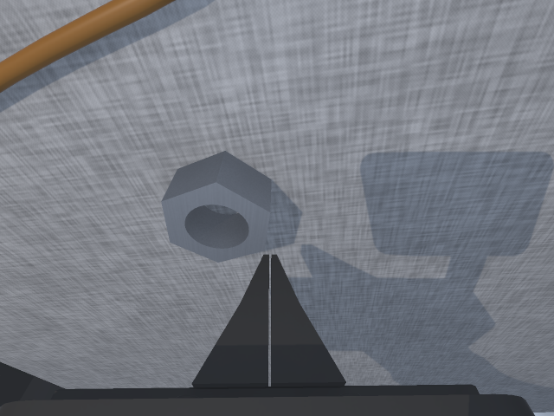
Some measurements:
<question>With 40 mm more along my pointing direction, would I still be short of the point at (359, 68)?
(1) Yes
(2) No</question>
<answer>2</answer>
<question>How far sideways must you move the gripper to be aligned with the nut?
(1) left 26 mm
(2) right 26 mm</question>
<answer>1</answer>
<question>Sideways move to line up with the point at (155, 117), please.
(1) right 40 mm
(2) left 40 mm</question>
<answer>2</answer>
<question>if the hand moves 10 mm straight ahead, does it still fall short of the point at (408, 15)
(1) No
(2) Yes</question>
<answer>2</answer>
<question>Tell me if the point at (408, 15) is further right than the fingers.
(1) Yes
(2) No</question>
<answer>1</answer>
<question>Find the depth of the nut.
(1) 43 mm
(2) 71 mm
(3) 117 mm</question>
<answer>3</answer>
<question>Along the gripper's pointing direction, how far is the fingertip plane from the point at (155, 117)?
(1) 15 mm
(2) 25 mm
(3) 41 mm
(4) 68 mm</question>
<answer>2</answer>
